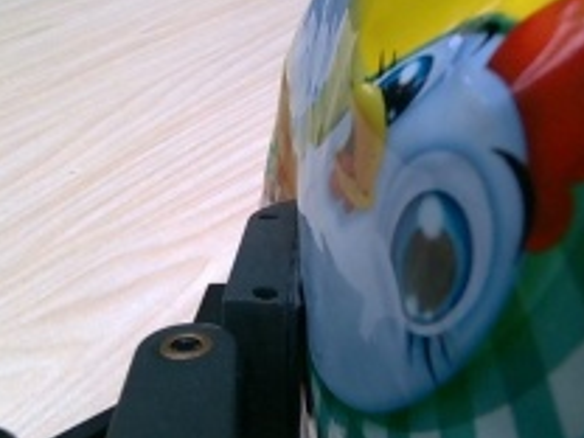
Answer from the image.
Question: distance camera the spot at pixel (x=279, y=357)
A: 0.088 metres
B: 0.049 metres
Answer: A

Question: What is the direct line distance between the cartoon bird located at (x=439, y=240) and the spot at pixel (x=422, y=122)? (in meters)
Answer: 0.013 metres

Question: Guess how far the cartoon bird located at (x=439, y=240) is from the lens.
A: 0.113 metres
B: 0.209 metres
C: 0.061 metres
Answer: C

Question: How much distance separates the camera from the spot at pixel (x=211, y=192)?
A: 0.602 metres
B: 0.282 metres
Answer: B

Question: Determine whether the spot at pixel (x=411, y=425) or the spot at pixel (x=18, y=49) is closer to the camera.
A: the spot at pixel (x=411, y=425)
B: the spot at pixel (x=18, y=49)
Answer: A

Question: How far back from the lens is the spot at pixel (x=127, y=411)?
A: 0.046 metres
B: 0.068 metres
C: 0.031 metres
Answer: B

